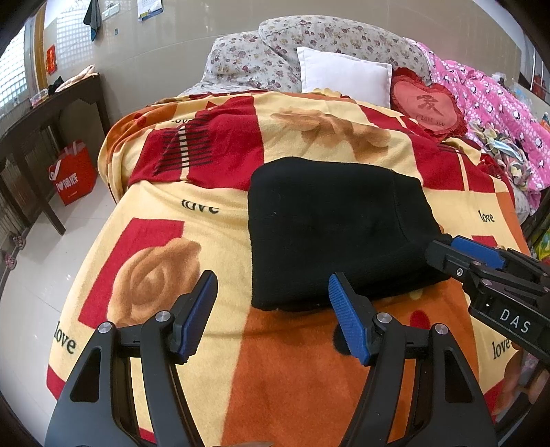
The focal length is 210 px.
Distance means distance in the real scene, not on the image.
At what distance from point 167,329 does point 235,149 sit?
287 millimetres

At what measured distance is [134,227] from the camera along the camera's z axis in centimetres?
23.3

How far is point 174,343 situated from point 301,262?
0.109 m

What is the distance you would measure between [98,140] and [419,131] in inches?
77.46

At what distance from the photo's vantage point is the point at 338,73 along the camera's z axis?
62.1 centimetres

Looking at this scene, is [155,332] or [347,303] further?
[347,303]

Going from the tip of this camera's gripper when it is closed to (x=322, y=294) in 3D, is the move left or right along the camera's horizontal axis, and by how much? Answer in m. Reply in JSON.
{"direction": "right", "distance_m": 0.037}

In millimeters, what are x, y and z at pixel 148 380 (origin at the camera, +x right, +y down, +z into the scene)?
(-36, 45, 41)

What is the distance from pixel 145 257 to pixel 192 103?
47.9cm

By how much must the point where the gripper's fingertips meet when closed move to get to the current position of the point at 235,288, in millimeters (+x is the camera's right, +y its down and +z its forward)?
(-33, 24, 58)

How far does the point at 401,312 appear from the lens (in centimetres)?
16.6

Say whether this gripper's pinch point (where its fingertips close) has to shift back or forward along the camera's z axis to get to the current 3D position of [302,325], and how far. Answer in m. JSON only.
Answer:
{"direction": "forward", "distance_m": 0.034}

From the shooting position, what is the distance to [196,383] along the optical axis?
0.127m

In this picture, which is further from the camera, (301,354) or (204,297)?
(301,354)

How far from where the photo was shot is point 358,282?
0.487 ft

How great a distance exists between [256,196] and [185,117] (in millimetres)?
390

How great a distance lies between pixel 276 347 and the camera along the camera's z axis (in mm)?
153

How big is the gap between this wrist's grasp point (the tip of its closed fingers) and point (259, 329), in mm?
62

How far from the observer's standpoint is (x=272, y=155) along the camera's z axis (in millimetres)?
305

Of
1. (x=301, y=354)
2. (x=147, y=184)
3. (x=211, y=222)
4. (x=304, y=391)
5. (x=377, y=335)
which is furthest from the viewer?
(x=147, y=184)

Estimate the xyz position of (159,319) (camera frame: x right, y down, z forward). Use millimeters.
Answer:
(-45, 38, 69)

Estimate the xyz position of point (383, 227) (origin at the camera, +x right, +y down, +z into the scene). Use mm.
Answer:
(106, 3, 182)

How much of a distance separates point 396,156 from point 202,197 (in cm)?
30.0

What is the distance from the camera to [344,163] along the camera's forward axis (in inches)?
8.45

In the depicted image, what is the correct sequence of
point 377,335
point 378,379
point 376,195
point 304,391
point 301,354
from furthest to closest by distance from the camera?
point 376,195 > point 301,354 > point 304,391 > point 377,335 > point 378,379

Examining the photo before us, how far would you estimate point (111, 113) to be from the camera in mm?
1109

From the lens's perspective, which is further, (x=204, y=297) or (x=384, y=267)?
(x=384, y=267)
